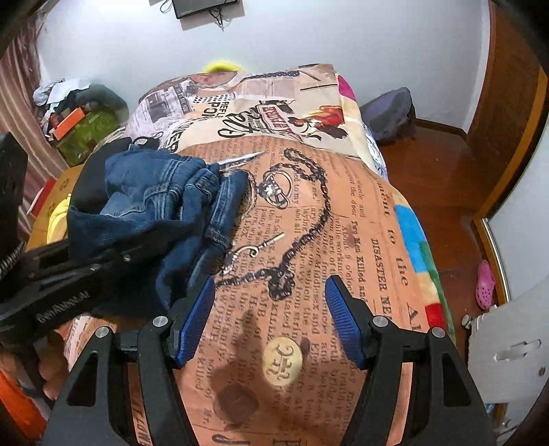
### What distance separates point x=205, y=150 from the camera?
Roughly 334 mm

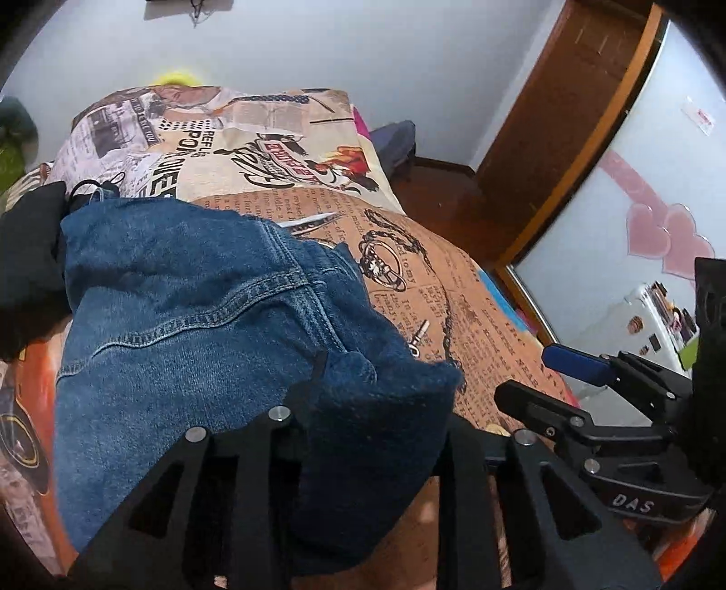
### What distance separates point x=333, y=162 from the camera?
Roughly 528 mm

